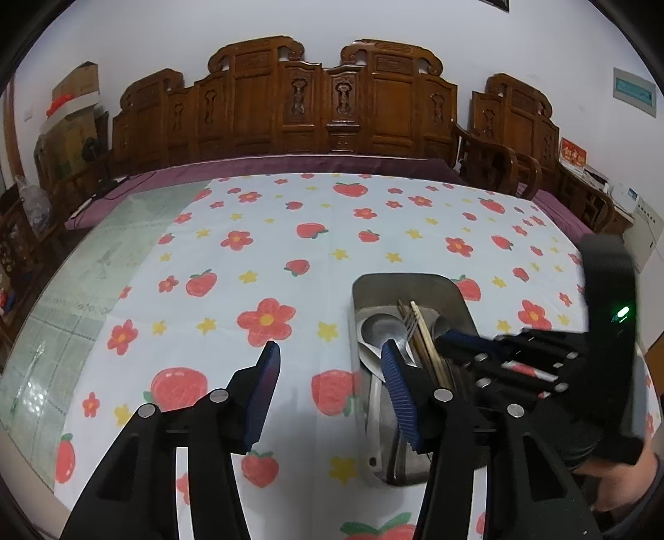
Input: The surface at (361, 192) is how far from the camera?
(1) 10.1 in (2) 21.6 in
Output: (2)
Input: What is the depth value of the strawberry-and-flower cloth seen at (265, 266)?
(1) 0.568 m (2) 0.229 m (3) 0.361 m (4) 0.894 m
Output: (3)
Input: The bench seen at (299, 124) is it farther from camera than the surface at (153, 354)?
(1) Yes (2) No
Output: (1)
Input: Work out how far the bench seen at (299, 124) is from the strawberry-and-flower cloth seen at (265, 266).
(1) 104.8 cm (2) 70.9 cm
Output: (1)
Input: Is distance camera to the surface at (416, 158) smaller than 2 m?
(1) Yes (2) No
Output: (1)
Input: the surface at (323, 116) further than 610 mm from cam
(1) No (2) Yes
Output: (2)
